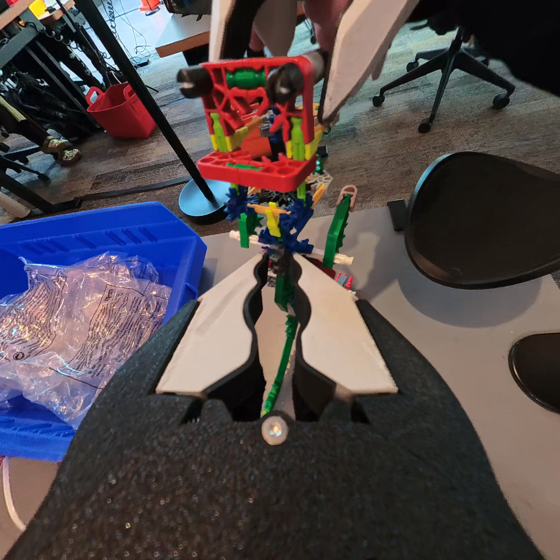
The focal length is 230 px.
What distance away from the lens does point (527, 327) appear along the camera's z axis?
206 mm

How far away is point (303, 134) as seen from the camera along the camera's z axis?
0.084m

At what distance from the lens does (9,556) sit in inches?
1.55

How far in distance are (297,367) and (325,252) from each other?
3.06 inches

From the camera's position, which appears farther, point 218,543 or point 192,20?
point 192,20

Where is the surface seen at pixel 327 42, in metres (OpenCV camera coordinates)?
(0.030, -0.149, 0.148)

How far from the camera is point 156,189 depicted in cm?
164.9

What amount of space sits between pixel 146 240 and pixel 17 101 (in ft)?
9.616

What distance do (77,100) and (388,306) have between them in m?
3.215

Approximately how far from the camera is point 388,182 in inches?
47.61

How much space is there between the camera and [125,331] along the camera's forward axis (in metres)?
0.248

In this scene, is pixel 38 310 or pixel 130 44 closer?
pixel 38 310

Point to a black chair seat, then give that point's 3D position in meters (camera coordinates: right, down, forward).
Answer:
(484, 218), at (0.154, -0.046, 0.177)

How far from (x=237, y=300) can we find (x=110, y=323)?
225 millimetres

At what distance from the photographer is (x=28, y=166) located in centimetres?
227.1

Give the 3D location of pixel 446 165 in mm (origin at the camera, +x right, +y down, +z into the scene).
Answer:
(131, -90, 185)

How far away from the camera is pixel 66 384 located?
0.713ft

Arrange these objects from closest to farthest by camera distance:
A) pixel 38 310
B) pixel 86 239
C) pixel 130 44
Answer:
pixel 38 310, pixel 86 239, pixel 130 44
